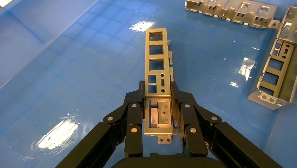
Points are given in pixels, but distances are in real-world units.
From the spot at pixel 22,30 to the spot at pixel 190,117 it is 25.5 centimeters.
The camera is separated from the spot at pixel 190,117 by 10.7 centimeters.
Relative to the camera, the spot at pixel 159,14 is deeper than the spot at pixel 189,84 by 6.3 centimeters.
